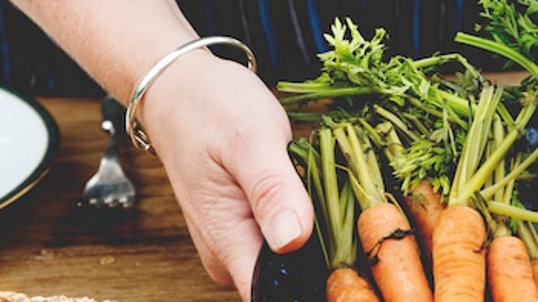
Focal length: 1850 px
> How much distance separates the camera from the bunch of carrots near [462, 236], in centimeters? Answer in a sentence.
The camera sees the bunch of carrots near [462, 236] at a depth of 87.0 centimeters.
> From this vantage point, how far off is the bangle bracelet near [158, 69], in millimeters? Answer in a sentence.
The z-distance from the camera to the bangle bracelet near [158, 69] is 916 millimeters.
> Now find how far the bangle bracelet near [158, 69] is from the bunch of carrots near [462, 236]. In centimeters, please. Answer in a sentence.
The distance separating the bunch of carrots near [462, 236] and the bangle bracelet near [158, 69] is roughly 17.8 centimeters.
